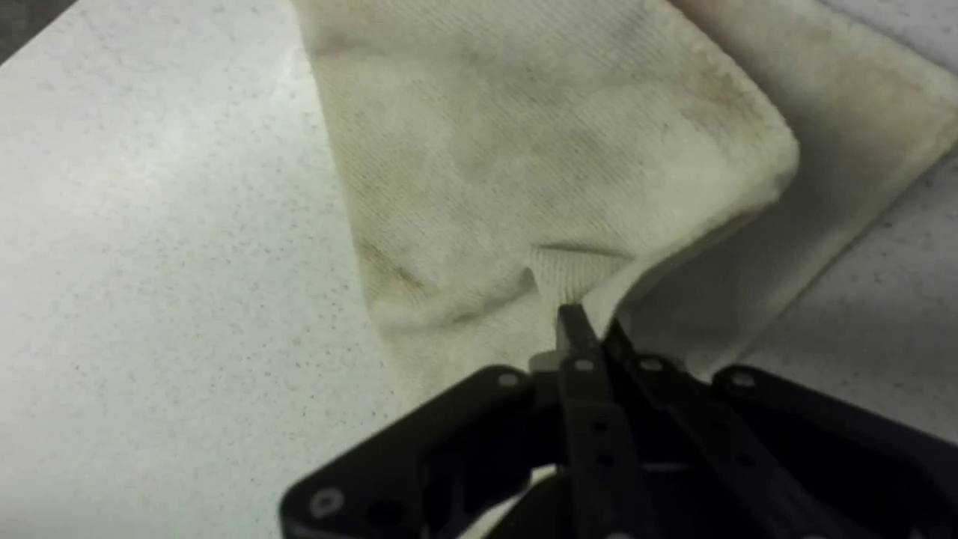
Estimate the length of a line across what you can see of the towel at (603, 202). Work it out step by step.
Real size ≈ 18.4 cm
Endpoints: (346, 202), (890, 202)
Size in pixels = 890 − 346 = 544 px
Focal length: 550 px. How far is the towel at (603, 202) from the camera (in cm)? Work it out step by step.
Distance = focal length × real size ÷ size in pixels = 550 × 18.4 ÷ 544 = 18.6 cm
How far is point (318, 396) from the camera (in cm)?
27.5
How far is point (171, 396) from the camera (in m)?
0.320
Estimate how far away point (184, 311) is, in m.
0.292
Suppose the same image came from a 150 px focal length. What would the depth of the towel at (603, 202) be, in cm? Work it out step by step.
Distance = focal length × real size ÷ size in pixels = 150 × 18.4 ÷ 544 = 5.1 cm
